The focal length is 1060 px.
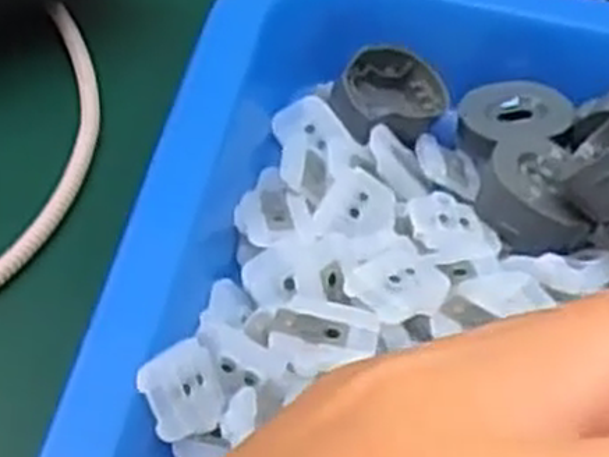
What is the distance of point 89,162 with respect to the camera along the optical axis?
272mm

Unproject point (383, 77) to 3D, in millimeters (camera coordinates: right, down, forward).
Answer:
(21, -41, 293)

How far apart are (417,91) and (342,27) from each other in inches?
1.05

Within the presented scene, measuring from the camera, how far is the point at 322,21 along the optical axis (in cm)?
28.7

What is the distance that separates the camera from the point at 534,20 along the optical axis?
0.30m

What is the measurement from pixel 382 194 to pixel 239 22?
5.6cm

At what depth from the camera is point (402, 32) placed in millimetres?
296

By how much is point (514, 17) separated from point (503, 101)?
0.087 ft

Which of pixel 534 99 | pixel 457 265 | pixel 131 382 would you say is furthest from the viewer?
pixel 534 99

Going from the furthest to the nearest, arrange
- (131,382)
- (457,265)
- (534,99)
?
(534,99) > (457,265) > (131,382)

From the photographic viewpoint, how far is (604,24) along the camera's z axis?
299mm

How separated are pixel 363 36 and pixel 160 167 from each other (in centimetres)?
8.6

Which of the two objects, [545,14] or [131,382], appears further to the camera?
[545,14]

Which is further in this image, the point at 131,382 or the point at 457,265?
the point at 457,265

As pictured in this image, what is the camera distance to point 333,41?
293mm

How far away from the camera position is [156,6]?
0.33 metres

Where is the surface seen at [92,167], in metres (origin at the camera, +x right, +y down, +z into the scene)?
(-0.055, -0.016, 0.273)

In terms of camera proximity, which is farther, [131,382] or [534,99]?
[534,99]

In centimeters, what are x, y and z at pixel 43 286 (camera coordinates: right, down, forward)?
(-6.3, 1.4, 25.3)

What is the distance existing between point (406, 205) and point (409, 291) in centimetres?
3.2

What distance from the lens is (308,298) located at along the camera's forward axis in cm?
22.9

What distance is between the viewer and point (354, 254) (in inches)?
9.39
